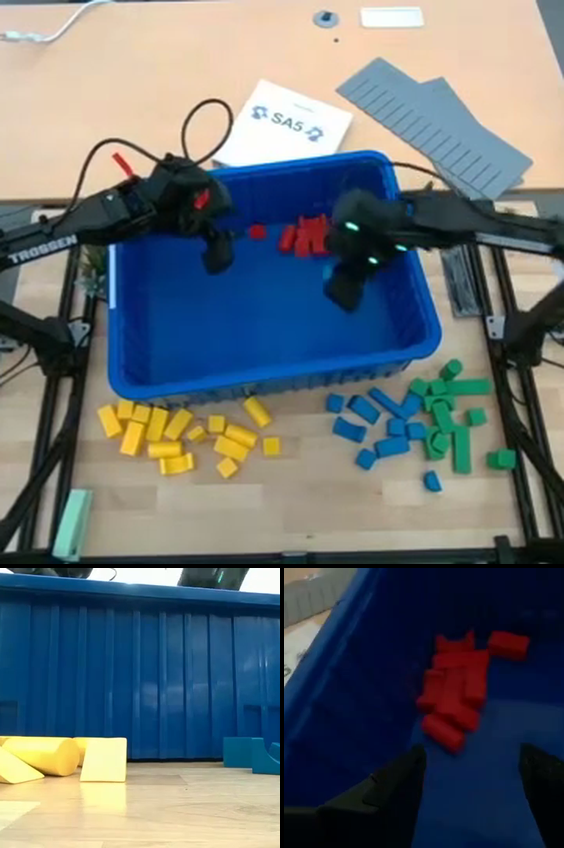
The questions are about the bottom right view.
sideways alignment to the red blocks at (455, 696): left: 4 millimeters
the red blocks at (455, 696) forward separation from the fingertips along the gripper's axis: 253 millimeters
